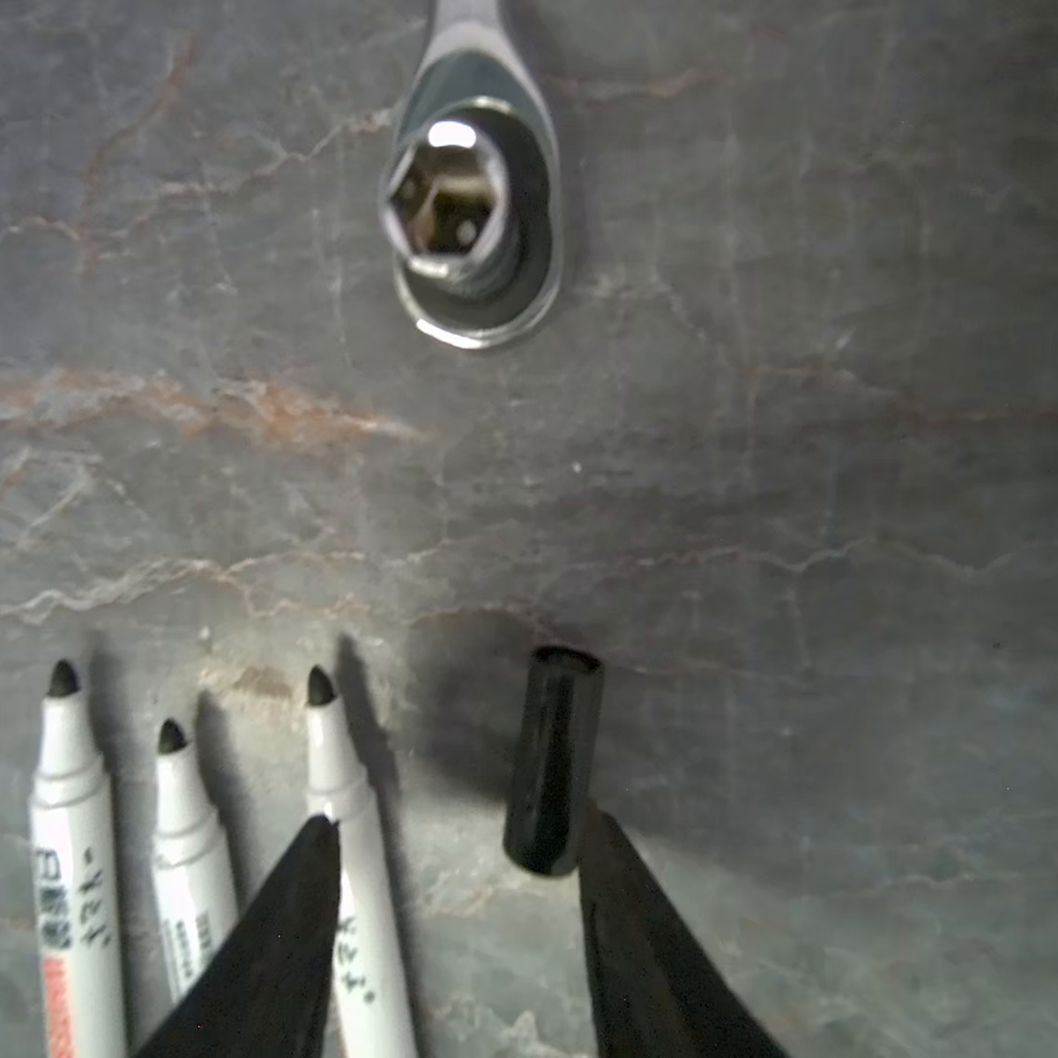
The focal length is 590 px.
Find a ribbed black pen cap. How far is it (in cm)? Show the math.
Position in the image: (563, 689)
Opposite edges: (537, 872), (570, 648)
Apparent span = √((570 − 537)² + (872 − 648)²) = 226 px
Physical span ≈ 3.7 cm
Distance from the camera = focal length × physical span / apparent span = 590 × 3.7 / 226 = 9.7 cm
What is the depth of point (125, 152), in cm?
10.7
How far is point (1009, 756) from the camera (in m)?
0.098
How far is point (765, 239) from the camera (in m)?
0.094
